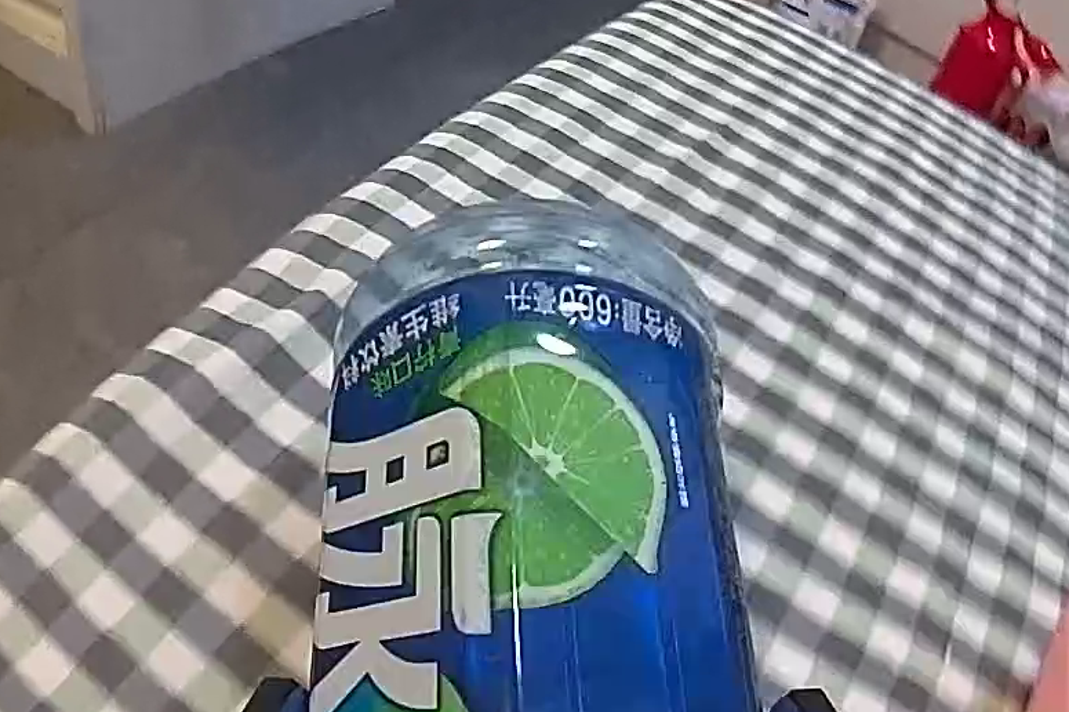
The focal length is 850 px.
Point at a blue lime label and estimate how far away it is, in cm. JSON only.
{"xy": [526, 598], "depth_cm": 10.1}
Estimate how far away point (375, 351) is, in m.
0.126
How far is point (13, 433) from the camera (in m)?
0.727
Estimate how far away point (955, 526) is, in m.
0.204
